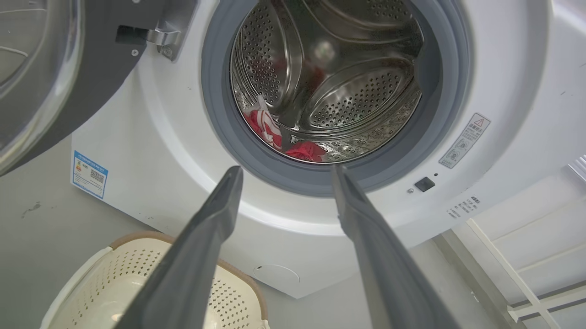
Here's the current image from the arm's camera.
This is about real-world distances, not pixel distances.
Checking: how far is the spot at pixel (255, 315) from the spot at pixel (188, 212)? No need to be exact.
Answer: ~24cm
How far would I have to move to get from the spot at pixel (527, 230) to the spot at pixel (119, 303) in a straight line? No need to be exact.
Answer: ~216cm
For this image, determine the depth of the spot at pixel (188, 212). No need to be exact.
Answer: ~45cm
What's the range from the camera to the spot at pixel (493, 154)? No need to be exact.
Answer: ~30cm
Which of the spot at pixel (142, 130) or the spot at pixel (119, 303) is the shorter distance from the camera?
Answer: The spot at pixel (142, 130)
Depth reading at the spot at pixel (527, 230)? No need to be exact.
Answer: ~144cm
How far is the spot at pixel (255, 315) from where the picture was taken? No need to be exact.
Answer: ~42cm
